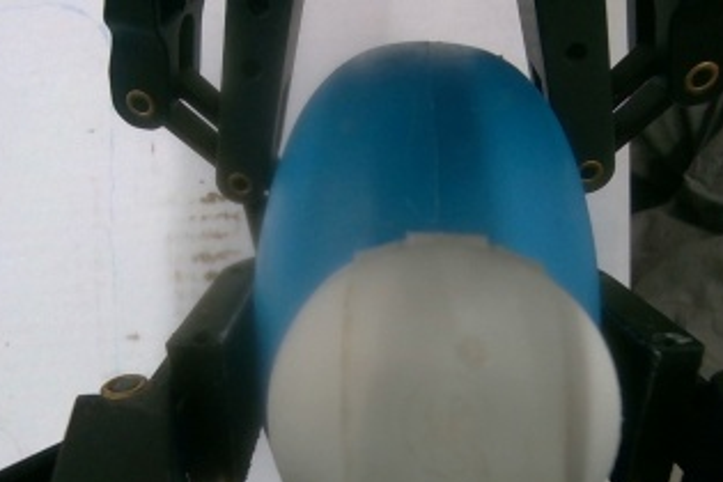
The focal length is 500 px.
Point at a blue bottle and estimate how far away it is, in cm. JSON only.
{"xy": [425, 161], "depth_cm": 5.5}
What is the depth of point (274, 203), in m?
0.078
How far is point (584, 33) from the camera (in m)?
0.068
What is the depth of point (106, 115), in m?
0.294
